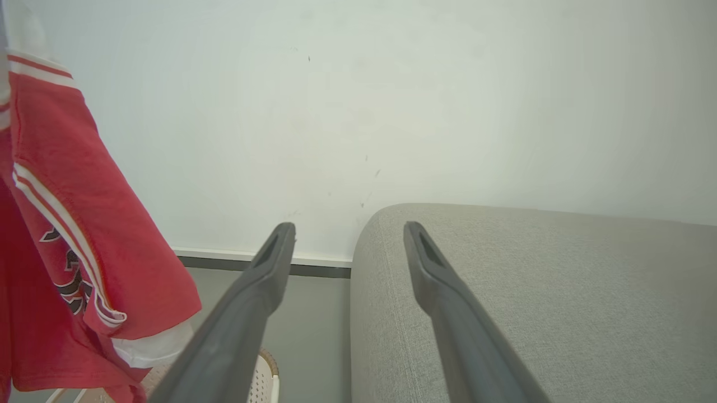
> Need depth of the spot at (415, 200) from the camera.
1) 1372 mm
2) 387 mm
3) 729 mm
3)
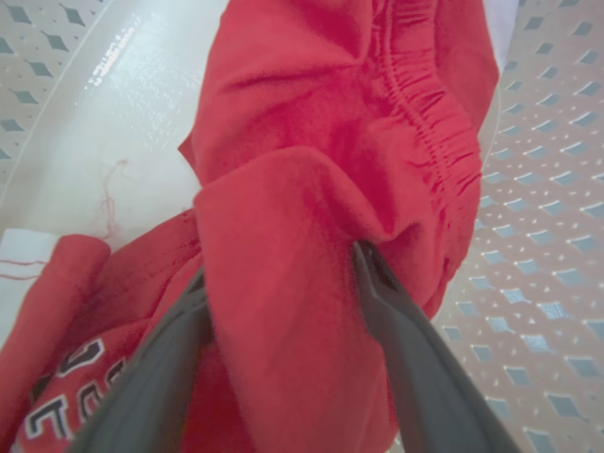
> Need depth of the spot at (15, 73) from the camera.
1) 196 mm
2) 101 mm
2)
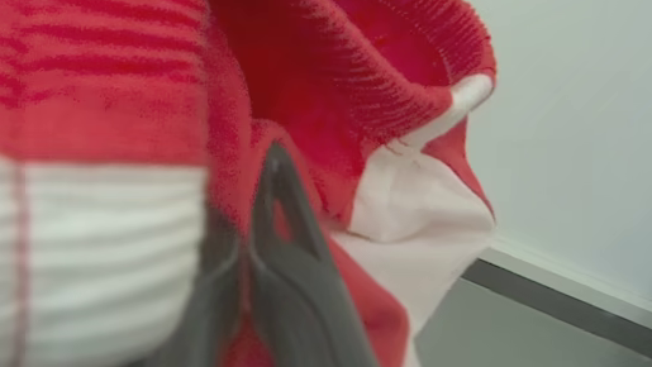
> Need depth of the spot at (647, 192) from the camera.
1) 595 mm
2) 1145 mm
1)
